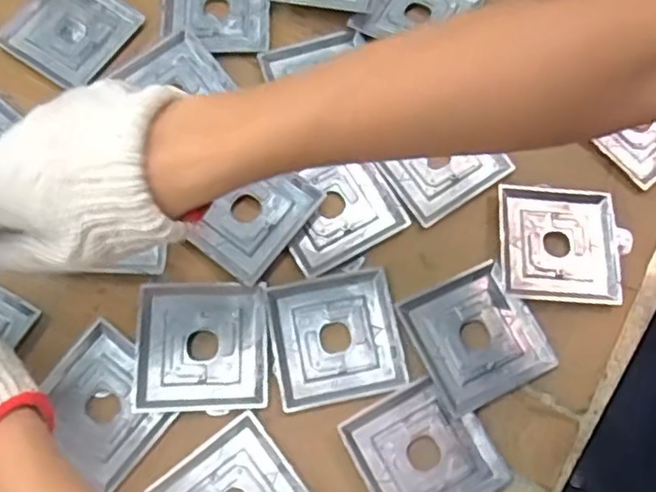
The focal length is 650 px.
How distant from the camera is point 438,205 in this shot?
0.498 m

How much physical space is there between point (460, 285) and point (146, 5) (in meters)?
0.355

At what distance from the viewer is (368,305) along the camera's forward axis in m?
0.476

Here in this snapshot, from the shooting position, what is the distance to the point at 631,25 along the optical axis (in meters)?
0.276

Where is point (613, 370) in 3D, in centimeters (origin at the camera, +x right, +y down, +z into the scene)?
(20.9, 9.1, 46.5)

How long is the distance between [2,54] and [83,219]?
315mm

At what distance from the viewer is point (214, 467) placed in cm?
44.8

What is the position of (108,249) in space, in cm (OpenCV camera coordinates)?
(-10.9, 0.2, 32.8)

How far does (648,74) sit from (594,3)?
4.2 cm

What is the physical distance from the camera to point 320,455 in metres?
0.452

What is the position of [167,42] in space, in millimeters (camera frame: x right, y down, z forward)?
(-133, -169, 546)

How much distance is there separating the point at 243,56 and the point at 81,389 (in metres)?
0.288

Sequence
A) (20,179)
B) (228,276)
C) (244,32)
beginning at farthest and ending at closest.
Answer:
(244,32) > (228,276) > (20,179)

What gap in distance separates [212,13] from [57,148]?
0.923 feet

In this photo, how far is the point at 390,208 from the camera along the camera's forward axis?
0.495m

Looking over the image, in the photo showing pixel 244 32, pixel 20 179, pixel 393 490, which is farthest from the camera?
pixel 244 32

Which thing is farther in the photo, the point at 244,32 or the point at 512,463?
the point at 244,32

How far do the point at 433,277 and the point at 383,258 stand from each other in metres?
0.041

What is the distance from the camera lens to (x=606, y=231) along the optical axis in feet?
1.599

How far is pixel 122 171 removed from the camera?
30.7 cm

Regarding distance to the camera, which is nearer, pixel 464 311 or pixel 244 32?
pixel 464 311

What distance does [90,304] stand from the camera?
0.483 meters

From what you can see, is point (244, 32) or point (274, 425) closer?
point (274, 425)
